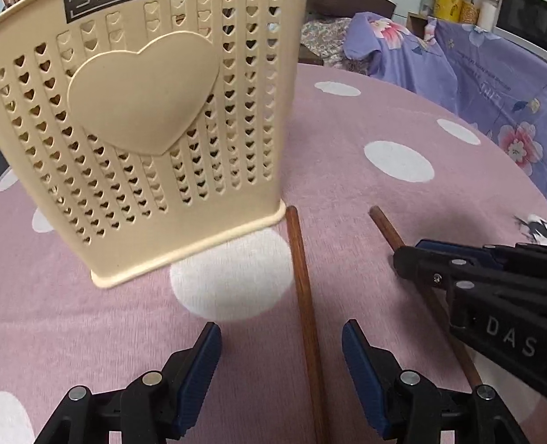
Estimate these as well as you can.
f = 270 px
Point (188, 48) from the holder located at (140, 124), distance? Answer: approximately 0.034m
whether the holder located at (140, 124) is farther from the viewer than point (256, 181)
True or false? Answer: false
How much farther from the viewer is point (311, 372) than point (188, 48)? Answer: approximately 0.029m
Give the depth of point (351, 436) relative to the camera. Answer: approximately 0.086m
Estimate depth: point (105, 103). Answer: approximately 0.078m
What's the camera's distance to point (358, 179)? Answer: approximately 0.208m
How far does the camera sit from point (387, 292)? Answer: approximately 0.138m
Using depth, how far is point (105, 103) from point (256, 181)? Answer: approximately 0.088m
